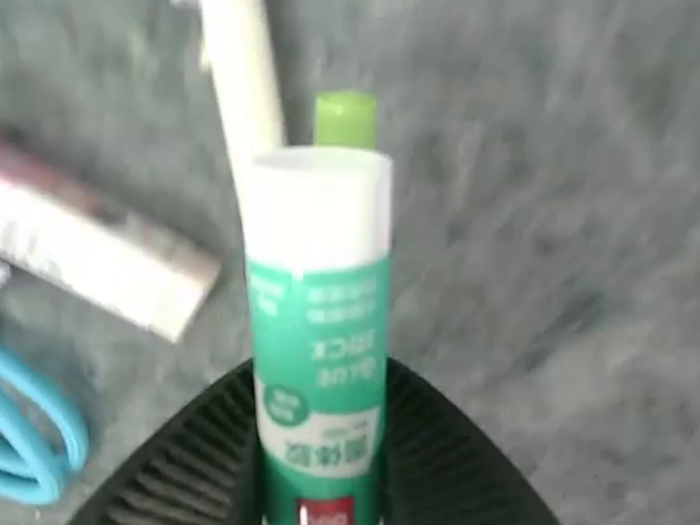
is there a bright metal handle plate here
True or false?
False
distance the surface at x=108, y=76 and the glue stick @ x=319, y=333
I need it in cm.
Best guess: 8.1 centimetres.
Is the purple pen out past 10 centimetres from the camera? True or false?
I don't see a purple pen.
